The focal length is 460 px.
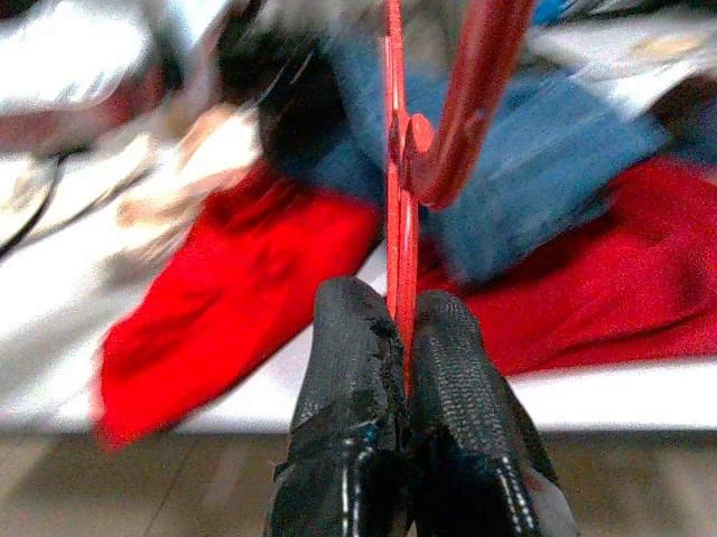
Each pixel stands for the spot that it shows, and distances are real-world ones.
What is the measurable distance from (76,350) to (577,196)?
0.317 meters

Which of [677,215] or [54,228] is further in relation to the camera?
[54,228]

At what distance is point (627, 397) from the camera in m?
0.199

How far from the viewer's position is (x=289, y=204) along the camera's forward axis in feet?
1.264

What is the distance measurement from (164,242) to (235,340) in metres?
0.183

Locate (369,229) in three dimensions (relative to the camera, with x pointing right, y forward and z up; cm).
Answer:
(0.6, 35.0, 2.8)

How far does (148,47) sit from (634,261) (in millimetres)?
277

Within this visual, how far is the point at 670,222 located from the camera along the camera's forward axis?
256mm

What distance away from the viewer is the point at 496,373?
0.066 metres

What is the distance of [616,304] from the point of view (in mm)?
228

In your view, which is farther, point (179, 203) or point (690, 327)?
point (179, 203)

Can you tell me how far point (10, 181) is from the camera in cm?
56.7

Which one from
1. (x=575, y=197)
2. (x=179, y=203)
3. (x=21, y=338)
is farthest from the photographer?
(x=179, y=203)

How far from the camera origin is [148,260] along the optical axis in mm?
397

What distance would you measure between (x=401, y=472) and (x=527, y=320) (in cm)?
19.1

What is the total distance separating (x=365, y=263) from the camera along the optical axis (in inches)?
13.58

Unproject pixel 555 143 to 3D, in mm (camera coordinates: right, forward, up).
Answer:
(98, 230, 63)

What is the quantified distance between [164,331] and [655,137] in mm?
295

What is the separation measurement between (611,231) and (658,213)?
2.7 centimetres

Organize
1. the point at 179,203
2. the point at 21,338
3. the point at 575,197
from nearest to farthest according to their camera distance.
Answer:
the point at 575,197 → the point at 21,338 → the point at 179,203

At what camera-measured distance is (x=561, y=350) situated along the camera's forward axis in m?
0.221

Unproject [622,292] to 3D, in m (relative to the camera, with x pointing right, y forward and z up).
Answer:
(0.134, 0.232, -0.013)
